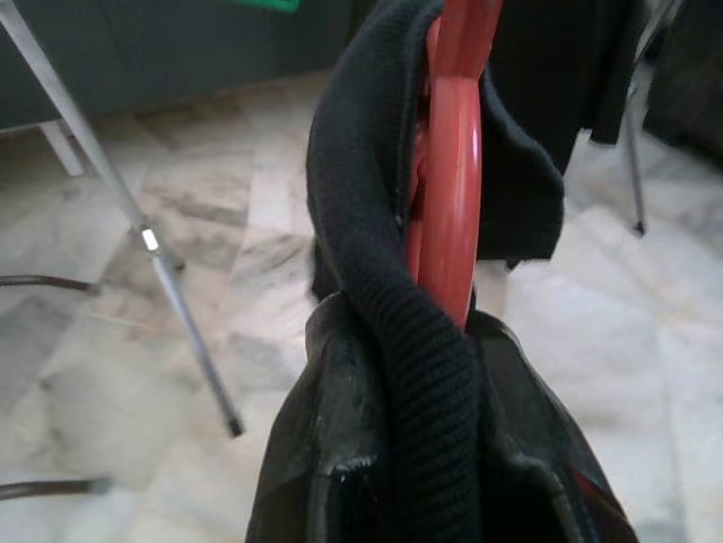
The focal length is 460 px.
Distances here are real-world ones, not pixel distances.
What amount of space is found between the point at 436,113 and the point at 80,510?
3.039 ft

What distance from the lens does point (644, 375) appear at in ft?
2.957

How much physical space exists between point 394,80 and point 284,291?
0.947 m

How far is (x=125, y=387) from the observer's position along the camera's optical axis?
0.865 meters

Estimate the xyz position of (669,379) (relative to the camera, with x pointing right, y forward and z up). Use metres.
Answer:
(0.607, 0.897, -0.212)

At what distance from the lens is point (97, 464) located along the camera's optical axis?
0.789 m

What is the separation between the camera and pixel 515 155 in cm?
9.8

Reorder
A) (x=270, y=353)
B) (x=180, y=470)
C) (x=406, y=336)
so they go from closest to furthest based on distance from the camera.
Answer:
(x=406, y=336)
(x=180, y=470)
(x=270, y=353)

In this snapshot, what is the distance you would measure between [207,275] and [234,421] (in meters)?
0.375

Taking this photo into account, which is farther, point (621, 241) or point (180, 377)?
point (621, 241)

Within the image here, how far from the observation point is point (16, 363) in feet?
2.931

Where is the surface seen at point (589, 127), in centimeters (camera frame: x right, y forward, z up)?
(35.3, 70.7, 22.8)

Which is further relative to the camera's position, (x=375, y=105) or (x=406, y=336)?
(x=375, y=105)

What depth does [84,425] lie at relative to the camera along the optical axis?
32.47 inches

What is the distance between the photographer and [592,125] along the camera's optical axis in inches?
27.24

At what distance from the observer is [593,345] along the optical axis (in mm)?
942

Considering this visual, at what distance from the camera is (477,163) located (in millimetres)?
77

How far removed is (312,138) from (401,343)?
0.065 m

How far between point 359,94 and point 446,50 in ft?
0.093

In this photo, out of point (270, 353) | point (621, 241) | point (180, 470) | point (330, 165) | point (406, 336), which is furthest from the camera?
point (621, 241)

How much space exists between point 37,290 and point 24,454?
1.228ft

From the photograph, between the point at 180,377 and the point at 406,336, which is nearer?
the point at 406,336

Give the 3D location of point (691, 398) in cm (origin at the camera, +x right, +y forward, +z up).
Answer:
(63.5, 87.4, -24.3)
